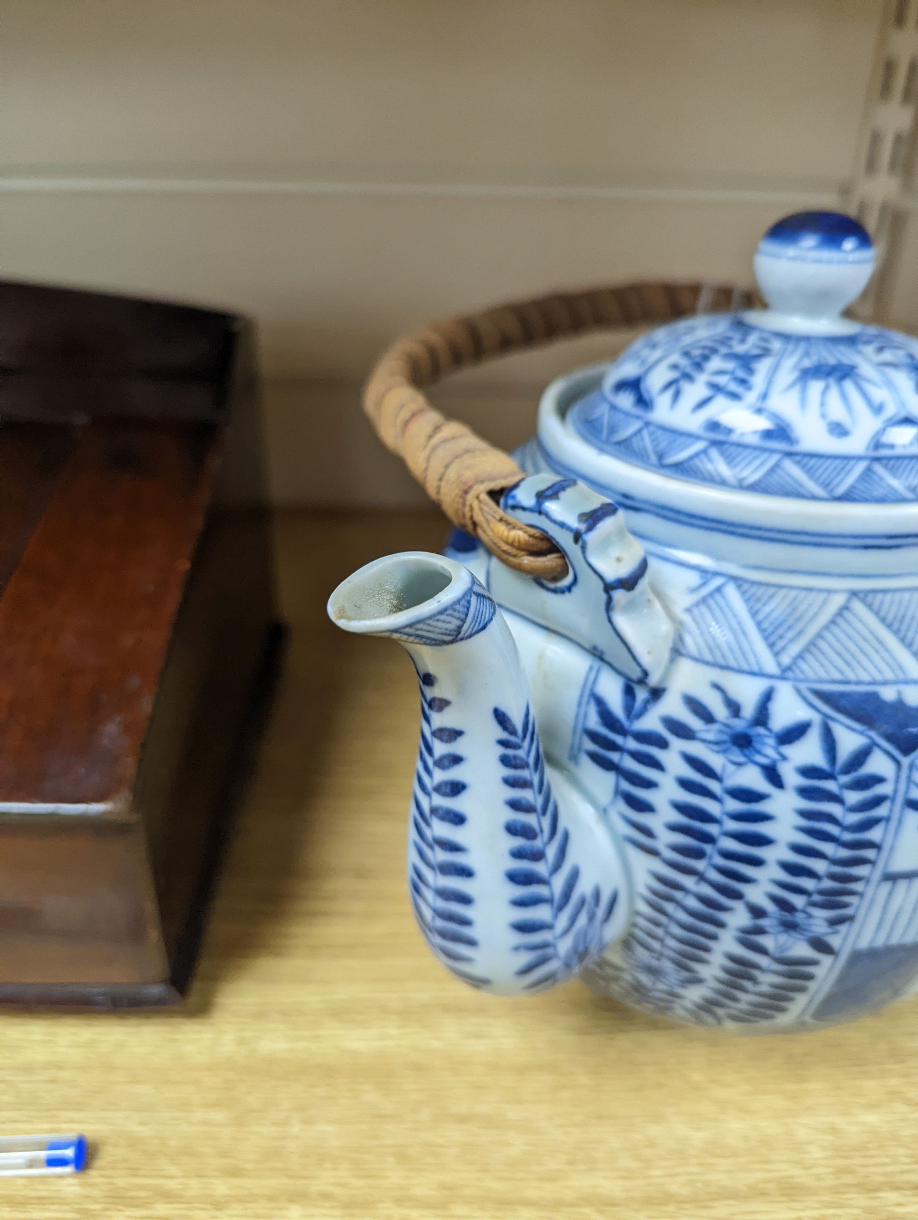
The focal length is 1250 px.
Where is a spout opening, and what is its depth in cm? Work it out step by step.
Location: (393, 592)
Edges: (329, 616), (461, 567)
Size in the image = sqrt((461 - 329)^2 + (616 - 567)^2) = 141 px
Physical size ≈ 2.8 cm
Distance = focal length * physical size / size in the image = 1250 * 2.8 / 141 = 24.8 cm
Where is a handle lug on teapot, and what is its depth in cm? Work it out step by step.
Location: (590, 578)
Edges: (522, 481), (658, 681)
Size in the image = sqrt((658 - 522)^2 + (681 - 481)^2) = 242 px
Physical size ≈ 5.0 cm
Distance = focal length * physical size / size in the image = 1250 * 5.0 / 242 = 25.8 cm
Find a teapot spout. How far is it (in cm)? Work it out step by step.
Location: (485, 789)
Edges: (408, 551), (555, 984)
Size in the image = sqrt((555 - 408)^2 + (984 - 551)^2) = 457 px
Physical size ≈ 9.6 cm
Distance = focal length * physical size / size in the image = 1250 * 9.6 / 457 = 26.3 cm
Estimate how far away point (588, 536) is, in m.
0.250
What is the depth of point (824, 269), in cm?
29.3
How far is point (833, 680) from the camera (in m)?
0.262
